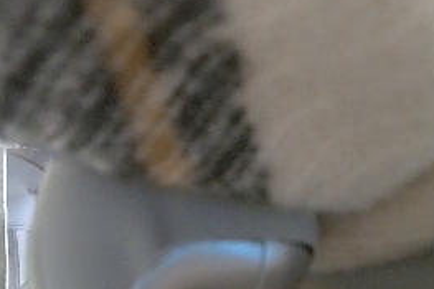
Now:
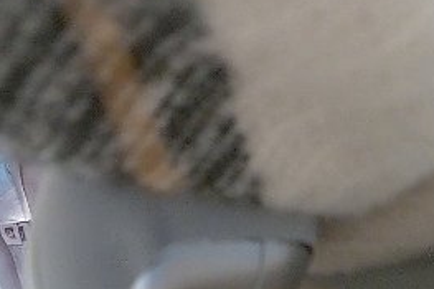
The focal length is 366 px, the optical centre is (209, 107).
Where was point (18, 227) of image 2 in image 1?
out of view
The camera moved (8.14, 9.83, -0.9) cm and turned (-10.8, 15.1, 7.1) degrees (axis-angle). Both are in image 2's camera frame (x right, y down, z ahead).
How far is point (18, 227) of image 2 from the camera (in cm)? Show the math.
Same point in image 1: out of view, so can't triangulate
Depth: about 79.5 cm
